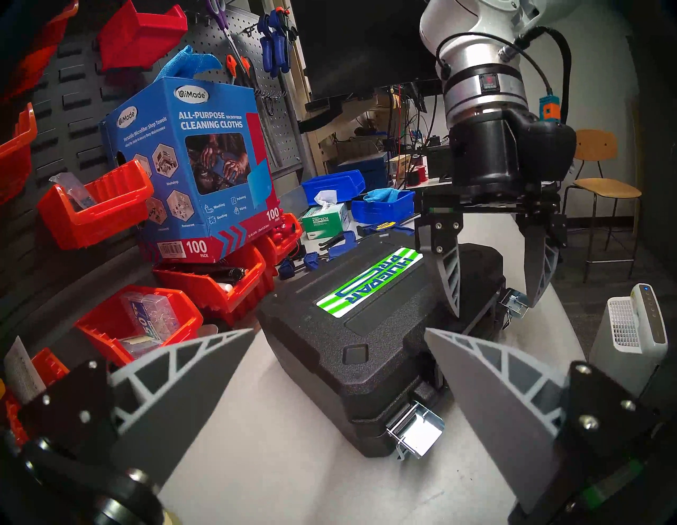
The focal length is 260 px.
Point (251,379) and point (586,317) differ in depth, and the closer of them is point (251,379).
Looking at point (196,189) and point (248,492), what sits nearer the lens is point (248,492).
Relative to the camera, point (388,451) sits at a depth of 21.4 cm.
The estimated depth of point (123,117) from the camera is 28.6 cm.
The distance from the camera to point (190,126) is 28.9 cm.
